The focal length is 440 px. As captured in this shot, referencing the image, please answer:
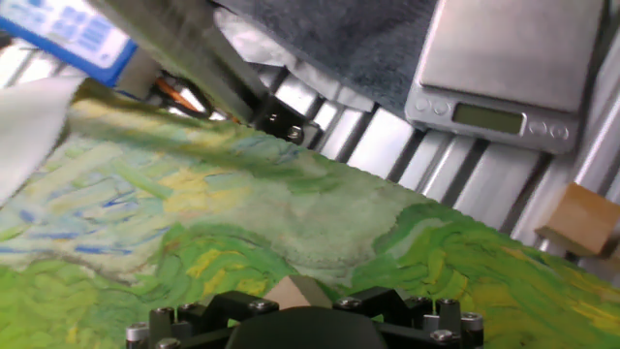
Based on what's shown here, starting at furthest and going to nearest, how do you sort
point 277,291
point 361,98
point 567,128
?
1. point 361,98
2. point 567,128
3. point 277,291

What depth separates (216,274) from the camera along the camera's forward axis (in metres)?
0.32

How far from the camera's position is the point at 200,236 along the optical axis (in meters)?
0.33

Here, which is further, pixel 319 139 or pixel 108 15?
pixel 319 139

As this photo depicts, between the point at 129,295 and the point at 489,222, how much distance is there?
0.27m

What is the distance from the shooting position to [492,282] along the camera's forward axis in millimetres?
278

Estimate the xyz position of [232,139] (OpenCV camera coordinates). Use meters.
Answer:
(-0.057, -0.022, 0.312)

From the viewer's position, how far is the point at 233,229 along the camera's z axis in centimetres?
32.5

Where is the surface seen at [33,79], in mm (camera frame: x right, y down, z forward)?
(-259, -84, 409)

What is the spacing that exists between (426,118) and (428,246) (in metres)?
0.09

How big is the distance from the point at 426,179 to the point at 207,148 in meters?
0.16

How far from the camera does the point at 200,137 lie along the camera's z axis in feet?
1.06

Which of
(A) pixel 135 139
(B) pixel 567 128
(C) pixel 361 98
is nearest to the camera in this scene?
(B) pixel 567 128

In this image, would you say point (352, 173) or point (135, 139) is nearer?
point (352, 173)

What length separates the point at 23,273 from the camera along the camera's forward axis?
0.36 m

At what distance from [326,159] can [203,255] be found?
117 mm

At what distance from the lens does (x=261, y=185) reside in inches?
12.83

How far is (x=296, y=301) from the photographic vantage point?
0.806ft

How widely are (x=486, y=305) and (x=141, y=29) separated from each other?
250 mm

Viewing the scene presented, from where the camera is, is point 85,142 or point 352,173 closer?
point 352,173

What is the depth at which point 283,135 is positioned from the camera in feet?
1.06

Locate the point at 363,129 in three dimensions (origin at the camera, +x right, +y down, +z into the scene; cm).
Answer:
(3.9, -3.1, 32.9)

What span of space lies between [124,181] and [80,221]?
0.159 feet
